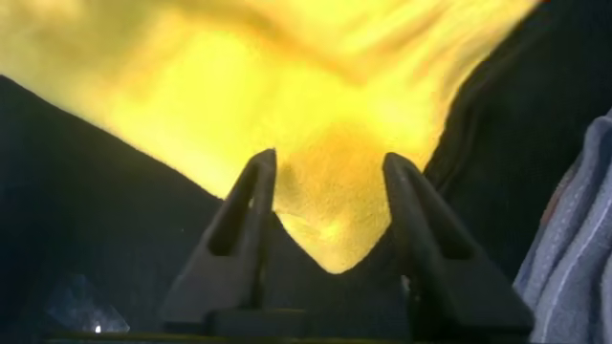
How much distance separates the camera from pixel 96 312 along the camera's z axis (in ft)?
0.656

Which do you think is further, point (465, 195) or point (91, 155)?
point (91, 155)

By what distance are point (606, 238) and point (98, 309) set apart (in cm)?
27.3

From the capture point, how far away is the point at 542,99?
0.537ft

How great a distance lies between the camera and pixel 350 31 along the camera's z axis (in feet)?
0.544

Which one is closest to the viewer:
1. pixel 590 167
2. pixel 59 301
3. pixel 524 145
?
pixel 590 167

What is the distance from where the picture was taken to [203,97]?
0.171 m

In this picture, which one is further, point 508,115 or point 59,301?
point 59,301

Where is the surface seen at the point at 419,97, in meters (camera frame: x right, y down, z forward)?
(0.062, -0.042, 0.167)

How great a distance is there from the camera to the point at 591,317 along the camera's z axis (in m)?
0.124

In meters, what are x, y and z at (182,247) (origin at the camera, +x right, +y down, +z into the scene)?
(-0.075, 0.044, 0.191)

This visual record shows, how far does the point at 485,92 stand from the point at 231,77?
138 mm

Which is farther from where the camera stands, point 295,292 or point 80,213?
point 80,213

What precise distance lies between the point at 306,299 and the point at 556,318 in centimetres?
11.5

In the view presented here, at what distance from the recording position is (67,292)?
0.204m

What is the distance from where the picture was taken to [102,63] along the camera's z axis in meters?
0.182

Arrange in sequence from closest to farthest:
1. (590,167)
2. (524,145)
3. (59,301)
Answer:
(590,167), (524,145), (59,301)

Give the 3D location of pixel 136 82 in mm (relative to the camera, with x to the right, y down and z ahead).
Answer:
(-97, -54, 178)

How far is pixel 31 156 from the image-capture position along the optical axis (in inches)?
8.47

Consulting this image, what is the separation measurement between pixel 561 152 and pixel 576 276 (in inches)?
2.64

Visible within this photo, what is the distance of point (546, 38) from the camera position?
0.543 feet
